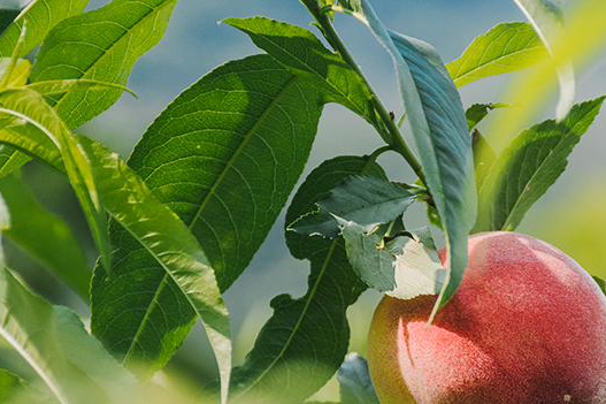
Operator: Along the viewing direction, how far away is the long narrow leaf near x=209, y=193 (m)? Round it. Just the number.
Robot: 0.31
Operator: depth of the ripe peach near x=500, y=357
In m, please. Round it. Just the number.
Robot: 0.28
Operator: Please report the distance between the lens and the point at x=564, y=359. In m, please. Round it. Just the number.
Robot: 0.28
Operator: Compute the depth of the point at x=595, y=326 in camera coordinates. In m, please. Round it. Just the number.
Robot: 0.29
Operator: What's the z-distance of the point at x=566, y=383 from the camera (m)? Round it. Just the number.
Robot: 0.28
